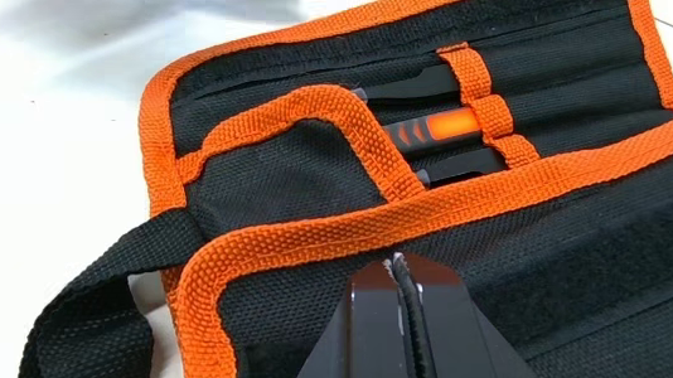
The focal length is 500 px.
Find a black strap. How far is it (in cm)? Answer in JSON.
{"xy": [85, 371], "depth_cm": 10.2}
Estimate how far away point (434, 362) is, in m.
0.07
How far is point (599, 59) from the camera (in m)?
0.15
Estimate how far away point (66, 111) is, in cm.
15.4
